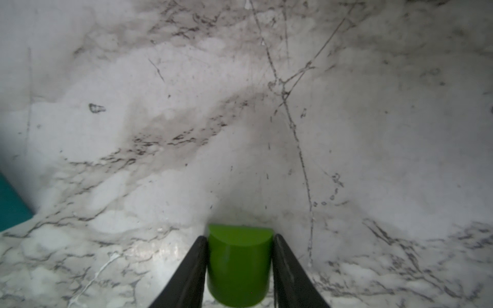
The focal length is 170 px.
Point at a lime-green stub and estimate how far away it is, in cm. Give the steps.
Location: (240, 246)
Edge pixels: (208, 264), (269, 269)
Span in pixels = √((269 − 208)² + (269 − 264)²) = 61 px
Physical span ≈ 3.0 cm
Depth = focal length × physical span / span in pixels = 170 × 3.0 / 61 = 8.4 cm
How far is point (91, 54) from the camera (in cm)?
8.9
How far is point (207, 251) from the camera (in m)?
0.089
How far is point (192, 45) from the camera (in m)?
0.087
